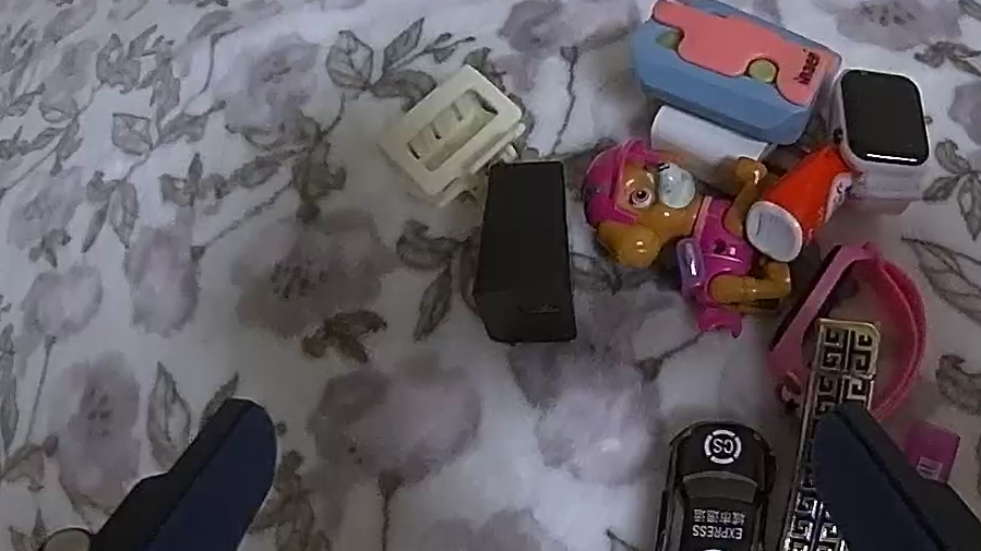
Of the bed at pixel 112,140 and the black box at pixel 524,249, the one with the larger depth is the bed.
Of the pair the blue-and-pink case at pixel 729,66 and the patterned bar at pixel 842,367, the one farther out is the blue-and-pink case.
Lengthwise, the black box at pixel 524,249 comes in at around 2.5 inches.
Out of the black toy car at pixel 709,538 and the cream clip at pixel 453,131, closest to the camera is the black toy car.
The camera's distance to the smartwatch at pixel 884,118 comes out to 8.1 inches.
